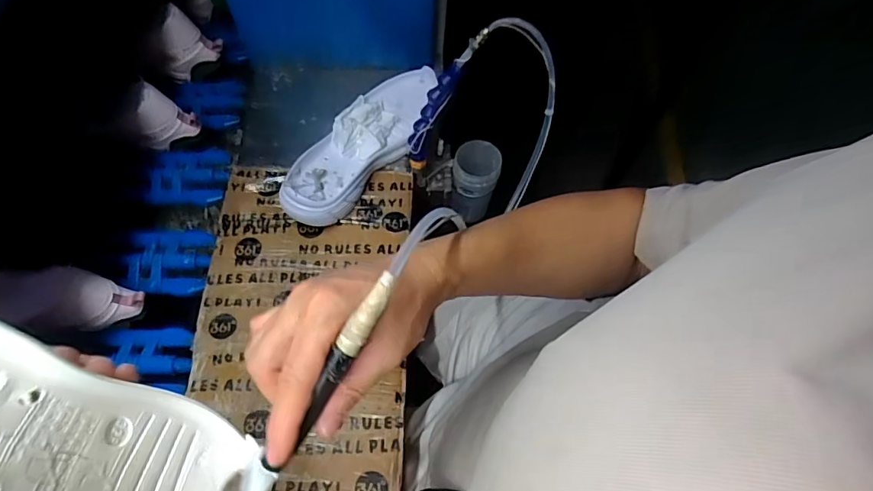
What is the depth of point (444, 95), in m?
0.57
